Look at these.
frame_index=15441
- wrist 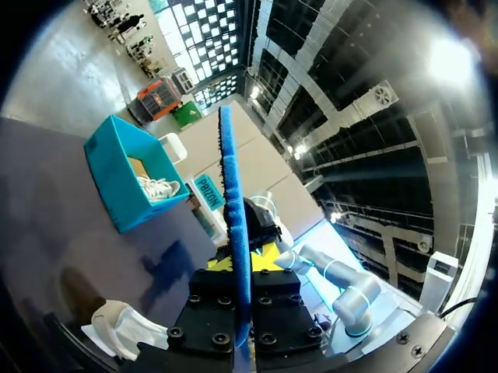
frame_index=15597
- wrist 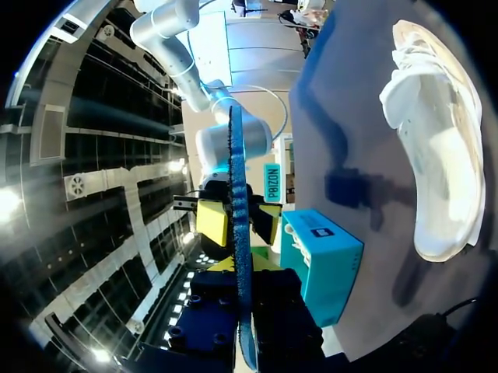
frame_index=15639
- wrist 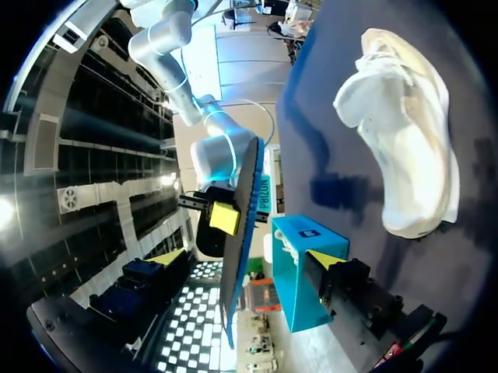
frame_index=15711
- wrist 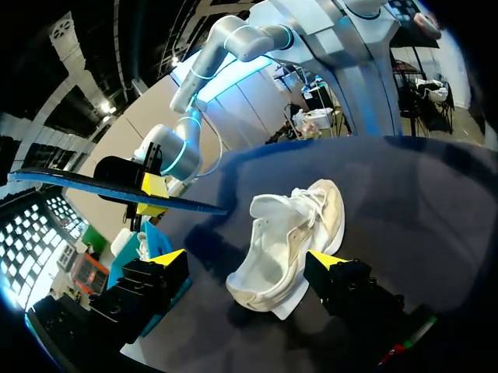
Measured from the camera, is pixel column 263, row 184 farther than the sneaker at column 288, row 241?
Yes.
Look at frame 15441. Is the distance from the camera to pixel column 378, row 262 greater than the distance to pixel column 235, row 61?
No.
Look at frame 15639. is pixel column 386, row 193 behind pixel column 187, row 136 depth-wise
No.
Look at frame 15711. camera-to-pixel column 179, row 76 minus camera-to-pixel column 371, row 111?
About 3.5 feet.
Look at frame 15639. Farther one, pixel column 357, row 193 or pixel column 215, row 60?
Pixel column 215, row 60 is the more distant one.
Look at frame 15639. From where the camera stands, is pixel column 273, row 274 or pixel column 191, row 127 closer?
Pixel column 273, row 274 is closer to the camera.
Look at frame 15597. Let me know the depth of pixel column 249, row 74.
Pixel column 249, row 74 sits about 5.9 feet away.
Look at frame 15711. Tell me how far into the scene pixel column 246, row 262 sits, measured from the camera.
The depth is 0.8 feet.
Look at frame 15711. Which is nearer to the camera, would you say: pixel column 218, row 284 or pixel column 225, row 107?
Going with pixel column 218, row 284.
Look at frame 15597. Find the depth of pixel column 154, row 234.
Maybe 18.9 feet.
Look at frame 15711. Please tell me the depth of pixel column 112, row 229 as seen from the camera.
Roughly 6.0 feet from the viewpoint.
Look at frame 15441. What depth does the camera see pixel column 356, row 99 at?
Pixel column 356, row 99 sits about 12.4 feet away.
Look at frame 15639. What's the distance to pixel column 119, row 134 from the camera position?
That's 13.5 feet.
